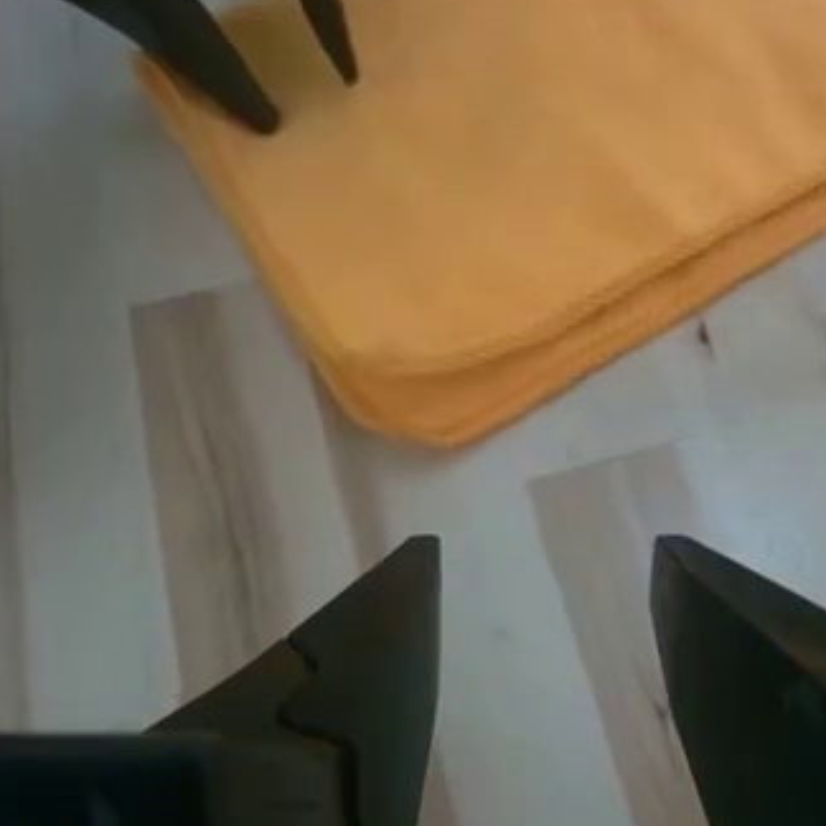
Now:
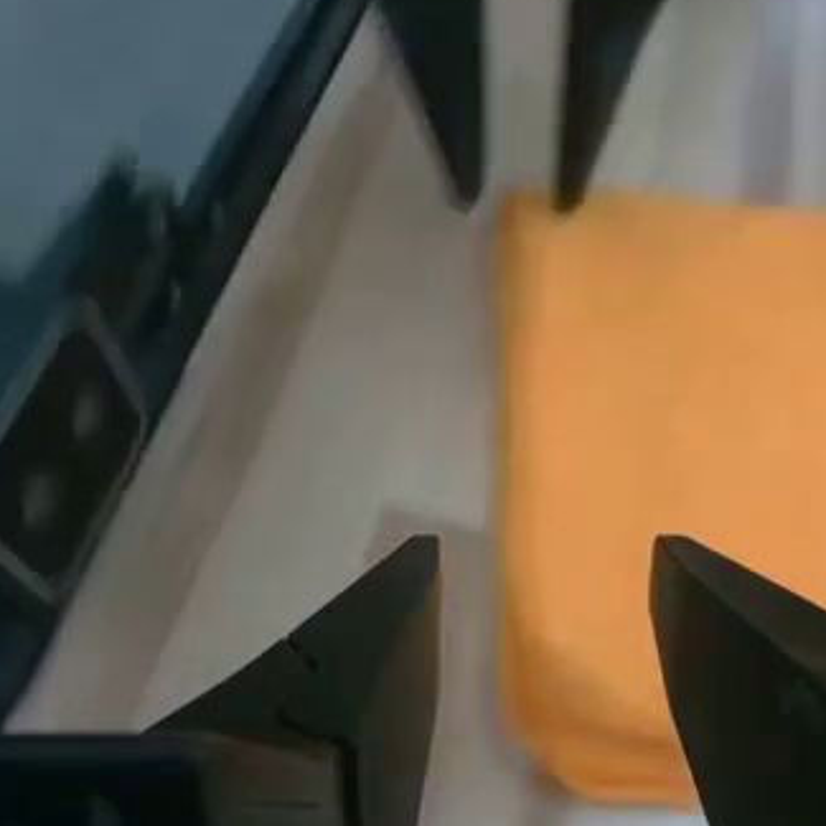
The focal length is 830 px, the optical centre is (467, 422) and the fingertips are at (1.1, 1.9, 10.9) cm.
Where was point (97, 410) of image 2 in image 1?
out of view
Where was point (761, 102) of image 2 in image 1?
out of view
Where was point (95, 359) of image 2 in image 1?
out of view
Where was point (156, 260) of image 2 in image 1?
out of view
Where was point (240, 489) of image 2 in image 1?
[15, 360]
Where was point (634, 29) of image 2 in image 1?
out of view
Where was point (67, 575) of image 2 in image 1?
out of view
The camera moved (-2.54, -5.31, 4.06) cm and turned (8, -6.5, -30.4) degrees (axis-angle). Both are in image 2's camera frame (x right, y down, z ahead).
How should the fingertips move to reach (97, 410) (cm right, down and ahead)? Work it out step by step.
Same point in image 1: out of view, so can't triangulate
Estimated depth ≈ 15.6 cm
Right of the camera = (x - centre x) × depth / focal length = (97 - 467) × 15.6 / 830 = -7.0 cm
Down from the camera = (y - centre y) × depth / focal length = (410 - 422) × 15.6 / 830 = -0.2 cm
Offset = (right, down, depth) - fingertips = (-7.0, -0.2, 15.6) - (1.1, 1.9, 10.9) = (-8.1, -2.1, 4.7) cm
Between the fingers? no
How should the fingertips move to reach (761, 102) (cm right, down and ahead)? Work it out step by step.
Same point in image 1: out of view, so can't triangulate
Estimated depth ≈ 27.2 cm
Right of the camera = (x - centre x) × depth / focal length = (761 - 467) × 27.2 / 830 = 9.6 cm
Down from the camera = (y - centre y) × depth / focal length = (102 - 422) × 27.2 / 830 = -10.5 cm
Offset = (right, down, depth) - fingertips = (9.6, -10.5, 27.2) - (1.1, 1.9, 10.9) = (8.5, -12.4, 16.3) cm
Between the fingers? no
